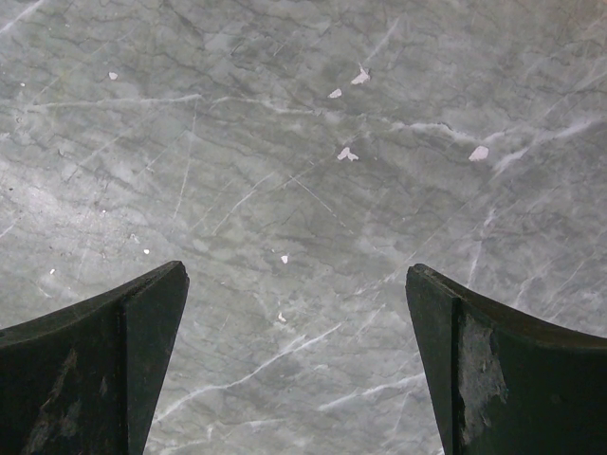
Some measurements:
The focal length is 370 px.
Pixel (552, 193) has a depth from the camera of 21.0 centimeters.
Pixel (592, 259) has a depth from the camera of 21.7 centimeters.
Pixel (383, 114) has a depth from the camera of 20.1 centimeters.
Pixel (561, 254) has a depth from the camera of 21.6 centimeters.
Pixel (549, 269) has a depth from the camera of 21.8 centimeters.
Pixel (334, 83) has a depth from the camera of 19.8 centimeters.
